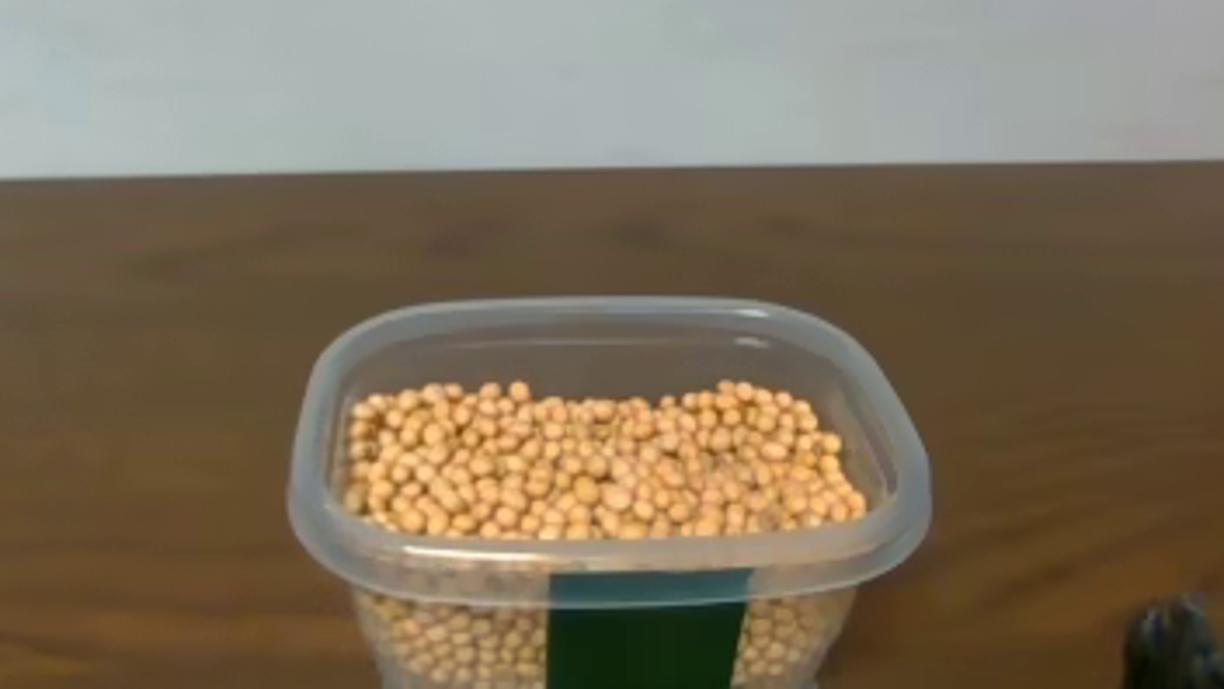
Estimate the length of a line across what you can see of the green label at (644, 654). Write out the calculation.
Actual size ≈ 4.5 cm
Edges: (547, 654), (735, 654)
Apparent size = 735 − 547 = 188 px
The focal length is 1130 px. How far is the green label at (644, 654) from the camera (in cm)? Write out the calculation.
Distance from the camera = focal length × actual size / apparent size = 1130 × 4.5 / 188 = 27.0 cm
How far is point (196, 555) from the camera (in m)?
0.356
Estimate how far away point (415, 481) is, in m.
0.305
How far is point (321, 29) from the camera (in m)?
0.578
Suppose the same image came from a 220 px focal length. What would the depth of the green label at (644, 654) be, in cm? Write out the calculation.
Distance from the camera = focal length × actual size / apparent size = 220 × 4.5 / 188 = 5.3 cm
